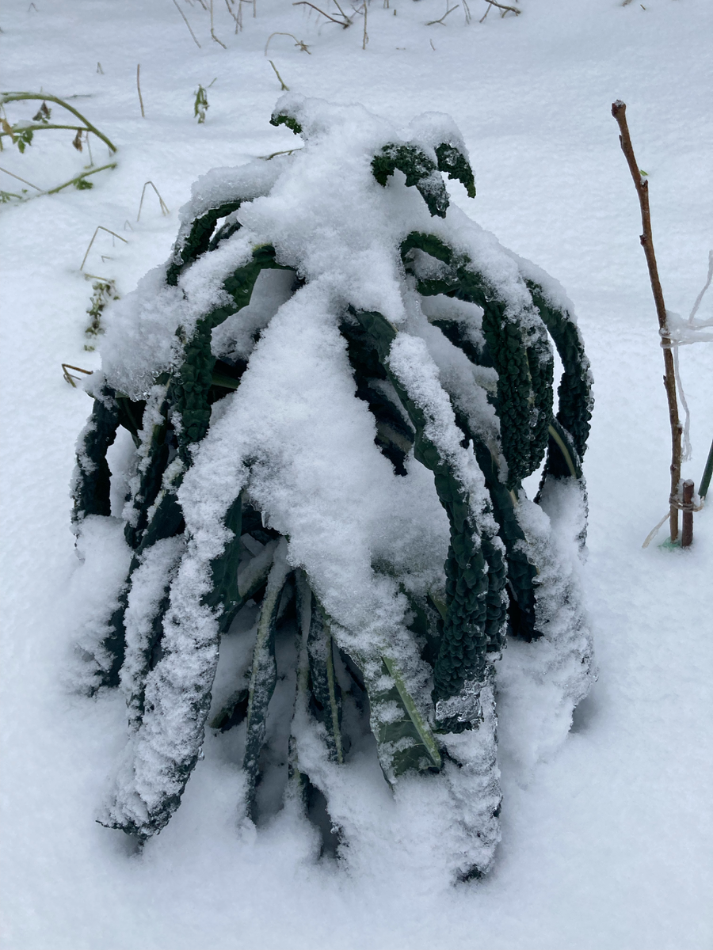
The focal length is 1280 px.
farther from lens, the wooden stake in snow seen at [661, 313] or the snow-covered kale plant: the wooden stake in snow
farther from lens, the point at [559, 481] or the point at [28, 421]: the point at [28, 421]
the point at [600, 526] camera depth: 1.39 m
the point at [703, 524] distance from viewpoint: 1.38 m
